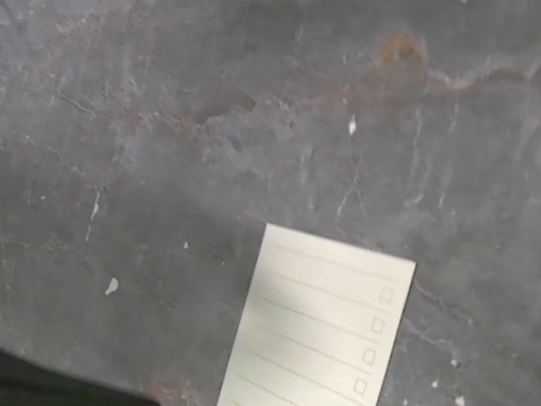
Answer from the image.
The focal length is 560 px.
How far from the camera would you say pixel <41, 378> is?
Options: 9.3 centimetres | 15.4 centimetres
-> 15.4 centimetres
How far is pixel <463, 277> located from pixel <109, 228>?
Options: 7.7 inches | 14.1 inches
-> 7.7 inches
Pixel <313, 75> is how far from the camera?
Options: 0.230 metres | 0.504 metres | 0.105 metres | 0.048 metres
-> 0.230 metres
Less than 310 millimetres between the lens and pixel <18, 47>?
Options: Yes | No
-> No
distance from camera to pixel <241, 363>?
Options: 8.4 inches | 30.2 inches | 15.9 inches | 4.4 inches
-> 8.4 inches
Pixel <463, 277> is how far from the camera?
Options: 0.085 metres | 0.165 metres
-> 0.165 metres
